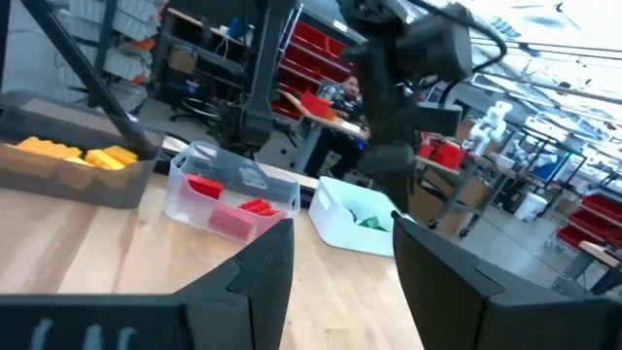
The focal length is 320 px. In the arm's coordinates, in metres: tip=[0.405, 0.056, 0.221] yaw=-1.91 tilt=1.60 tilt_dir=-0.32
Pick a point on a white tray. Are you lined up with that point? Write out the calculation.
White tray: pixel (339, 233)
Where the gripper would land if lowered vertically: below the image
Offset right in the image ≈ 0.110 m
Offset up in the image ≈ 0.391 m
Image right, in the arm's axes = (cos(yaw), sin(yaw)) = (cos(-1.91), sin(-1.91)) = (-0.333, -0.943)
Image up, in the arm's axes = (-sin(yaw), cos(yaw)) = (0.943, -0.333)
Move = offset right × image right + offset up × image up = 0.110 × (-0.333, -0.943) + 0.391 × (0.943, -0.333) = (0.332, -0.234) m
Target = tip + move = (0.405, 0.056) + (0.332, -0.234) = (0.737, -0.178) m
Distance to move = √(0.332² + (-0.234)²) = 0.406 m
Lined up (within 0.02 m)? 0.406 ≥ 0.02, so no
